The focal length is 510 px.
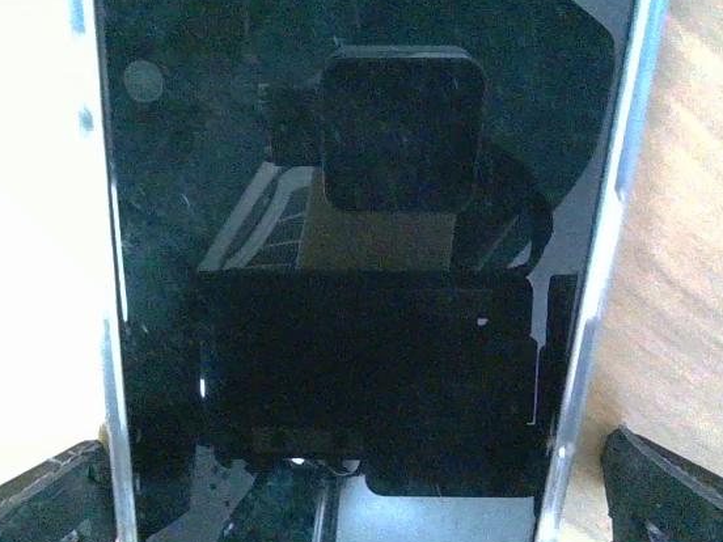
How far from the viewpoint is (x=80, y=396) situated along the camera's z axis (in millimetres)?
89

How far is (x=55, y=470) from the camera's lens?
0.075 meters

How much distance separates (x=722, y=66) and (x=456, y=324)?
0.180 ft

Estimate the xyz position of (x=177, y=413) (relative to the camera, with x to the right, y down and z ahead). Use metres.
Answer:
(-0.031, 0.024, 0.084)

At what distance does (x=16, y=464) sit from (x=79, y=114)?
0.065 metres

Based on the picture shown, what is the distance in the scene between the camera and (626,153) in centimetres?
7.7

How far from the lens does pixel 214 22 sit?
0.070 metres

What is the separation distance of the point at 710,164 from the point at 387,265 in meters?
0.053

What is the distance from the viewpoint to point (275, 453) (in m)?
0.085

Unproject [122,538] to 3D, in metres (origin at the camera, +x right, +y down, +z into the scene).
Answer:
(-0.043, 0.048, 0.090)

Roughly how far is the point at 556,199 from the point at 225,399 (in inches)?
2.38

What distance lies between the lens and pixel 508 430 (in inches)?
3.34

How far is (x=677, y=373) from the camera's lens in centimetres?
8.9

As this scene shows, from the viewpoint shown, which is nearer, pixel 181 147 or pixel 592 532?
pixel 181 147

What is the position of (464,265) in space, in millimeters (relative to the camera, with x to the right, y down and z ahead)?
(16, -1, 78)

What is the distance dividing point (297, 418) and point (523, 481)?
41 mm

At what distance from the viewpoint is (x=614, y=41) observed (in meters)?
0.073

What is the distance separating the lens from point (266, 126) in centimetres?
7.3

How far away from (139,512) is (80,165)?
0.197ft

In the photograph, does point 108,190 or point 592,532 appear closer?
point 108,190
